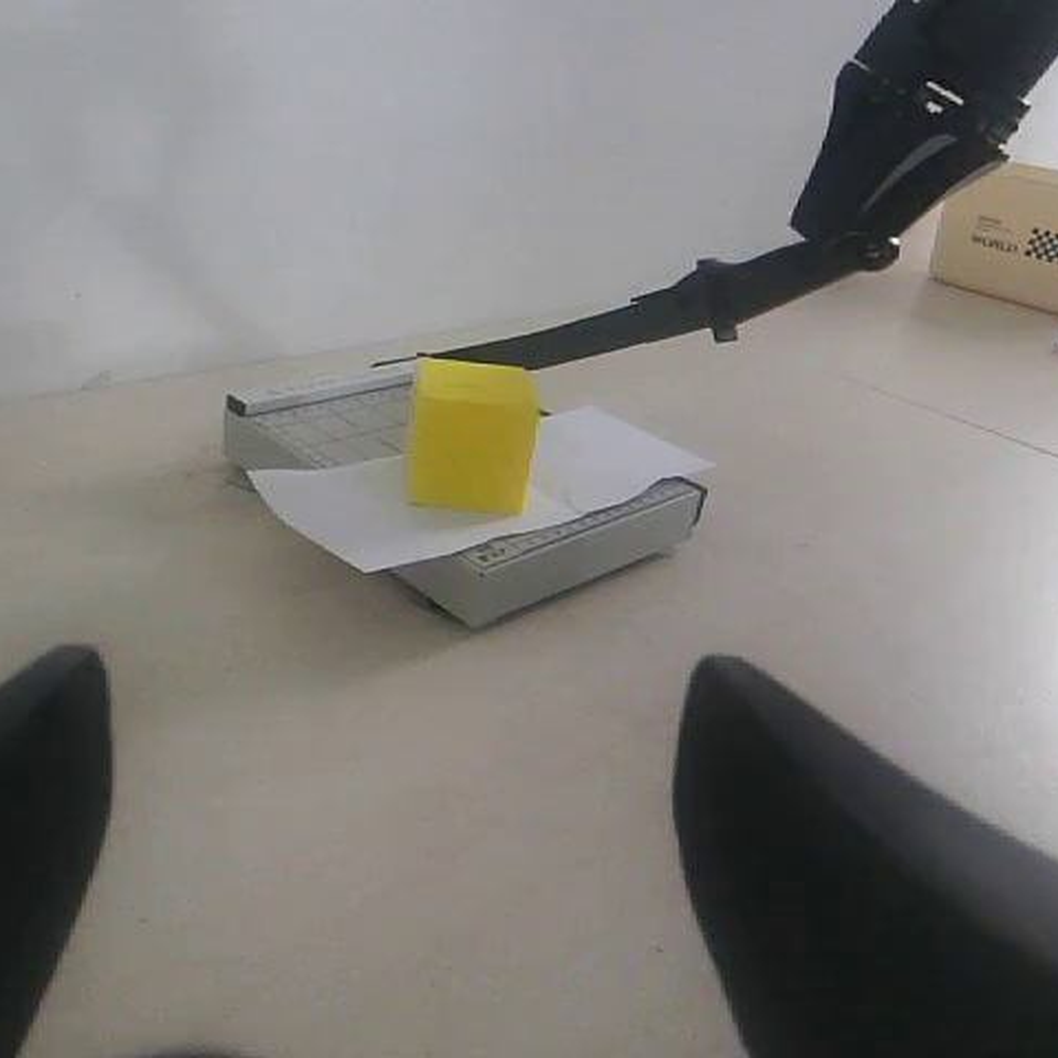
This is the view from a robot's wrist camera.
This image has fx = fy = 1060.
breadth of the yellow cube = 6.4 cm
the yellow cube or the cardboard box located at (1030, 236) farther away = the cardboard box
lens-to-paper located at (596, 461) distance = 62.4 cm
